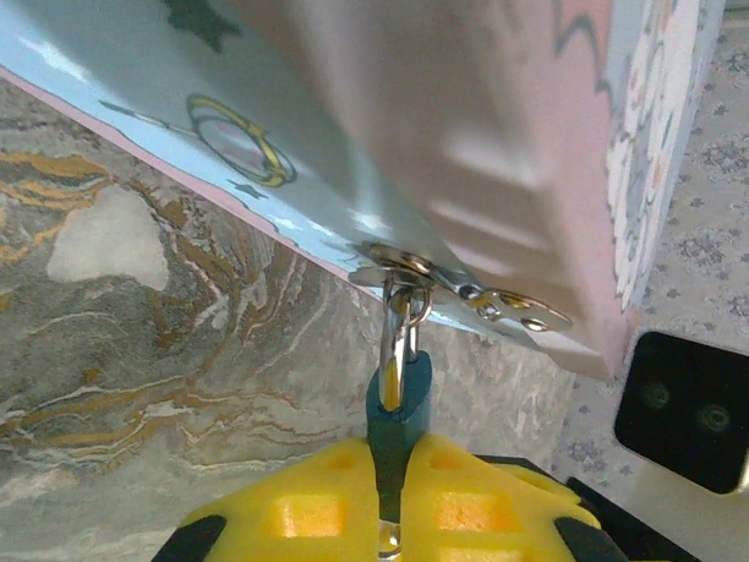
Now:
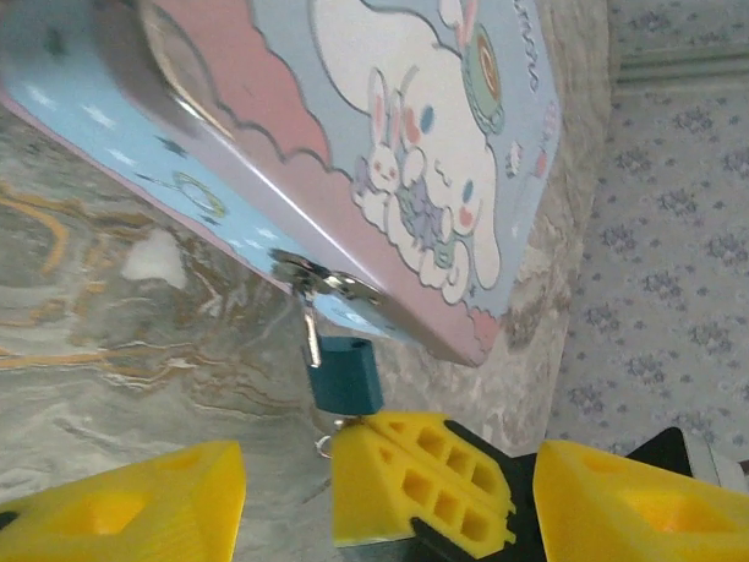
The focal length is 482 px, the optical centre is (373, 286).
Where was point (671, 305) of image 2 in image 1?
[710, 272]
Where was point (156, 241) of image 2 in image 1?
[112, 210]
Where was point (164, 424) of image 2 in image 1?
[141, 506]
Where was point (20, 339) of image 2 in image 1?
out of view
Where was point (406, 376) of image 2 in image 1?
[455, 373]
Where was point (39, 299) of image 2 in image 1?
out of view
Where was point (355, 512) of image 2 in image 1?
out of view
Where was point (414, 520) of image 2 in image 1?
out of view
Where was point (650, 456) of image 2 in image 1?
moved
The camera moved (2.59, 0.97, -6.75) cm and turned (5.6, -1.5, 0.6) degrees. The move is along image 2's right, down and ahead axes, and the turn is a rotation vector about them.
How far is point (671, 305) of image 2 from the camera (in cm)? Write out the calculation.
Same point in image 1: (710, 272)
Lens distortion: small
Without the rotation = (710, 272) rotated by (-5.6, 1.5, -0.6) degrees = (730, 316)
Shift in x = 730 - 671 = 59 px
Pixels from centre = 730 - 373 = 357 px
Depth = (focal length × move right - pixels from centre × move ahead) / shift = (482 × 2.59 - 357 × (-6.75)) / 59 = (1248.38 - (-2409.75)) / 59 = 3658.13 / 59 = 62.0 cm
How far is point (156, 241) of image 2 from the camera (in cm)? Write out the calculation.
Same point in image 1: (112, 210)
Lens distortion: small
Without the rotation = (112, 210) rotated by (-5.6, 1.5, -0.6) degrees = (130, 261)
Shift in x = 130 - 156 = -26 px
Pixels from centre = 130 - 373 = -243 px
Depth = (focal length × move right - pixels from centre × move ahead) / shift = (482 × 2.59 - (-243) × (-6.75)) / (-26) = (1248.38 - 1640.25) / (-26) = -391.87 / (-26) = 15.1 cm
